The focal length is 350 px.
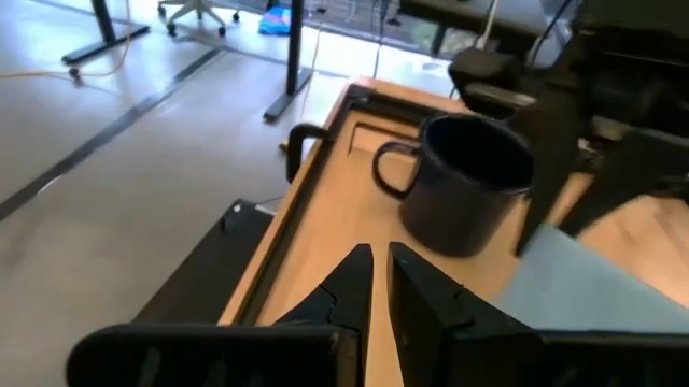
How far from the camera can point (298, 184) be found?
532 mm

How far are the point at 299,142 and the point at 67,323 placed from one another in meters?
1.066

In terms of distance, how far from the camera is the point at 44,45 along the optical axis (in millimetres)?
2295

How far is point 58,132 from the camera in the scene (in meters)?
1.738

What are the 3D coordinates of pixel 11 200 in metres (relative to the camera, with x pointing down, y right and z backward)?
(0.014, -1.366, -1.400)

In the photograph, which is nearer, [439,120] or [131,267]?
[439,120]

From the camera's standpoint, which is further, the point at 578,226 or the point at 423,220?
the point at 423,220

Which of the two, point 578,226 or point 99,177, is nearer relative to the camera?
point 578,226

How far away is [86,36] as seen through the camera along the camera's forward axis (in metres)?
2.491

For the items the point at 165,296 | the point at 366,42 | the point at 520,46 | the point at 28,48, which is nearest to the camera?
the point at 165,296

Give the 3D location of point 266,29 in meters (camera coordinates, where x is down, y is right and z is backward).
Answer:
(-1.491, -0.724, -3.079)

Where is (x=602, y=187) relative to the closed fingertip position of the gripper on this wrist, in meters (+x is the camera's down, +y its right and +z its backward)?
(-0.024, 0.117, -0.062)

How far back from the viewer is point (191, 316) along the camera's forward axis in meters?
0.714

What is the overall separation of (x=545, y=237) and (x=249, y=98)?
232.0 cm

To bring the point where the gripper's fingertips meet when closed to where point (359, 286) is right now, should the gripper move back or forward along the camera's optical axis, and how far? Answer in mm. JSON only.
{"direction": "back", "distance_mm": 36}

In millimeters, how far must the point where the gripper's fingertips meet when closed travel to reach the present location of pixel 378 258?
183

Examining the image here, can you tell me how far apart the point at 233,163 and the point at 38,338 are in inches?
39.78

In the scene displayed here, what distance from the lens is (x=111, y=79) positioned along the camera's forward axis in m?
2.165

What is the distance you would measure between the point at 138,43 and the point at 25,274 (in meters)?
2.010

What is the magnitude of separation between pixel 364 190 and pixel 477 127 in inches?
4.73

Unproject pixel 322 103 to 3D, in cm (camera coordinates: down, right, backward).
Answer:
(-61.6, -16.8, -229.7)

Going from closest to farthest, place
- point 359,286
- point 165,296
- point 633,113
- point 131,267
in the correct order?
point 359,286, point 633,113, point 165,296, point 131,267

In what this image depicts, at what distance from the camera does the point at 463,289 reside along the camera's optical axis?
2.87 inches

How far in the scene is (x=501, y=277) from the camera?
298mm

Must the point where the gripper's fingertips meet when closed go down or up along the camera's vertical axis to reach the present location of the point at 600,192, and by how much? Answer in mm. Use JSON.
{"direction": "up", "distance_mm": 21}

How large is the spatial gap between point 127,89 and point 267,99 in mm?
839

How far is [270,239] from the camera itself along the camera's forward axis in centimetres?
44.6
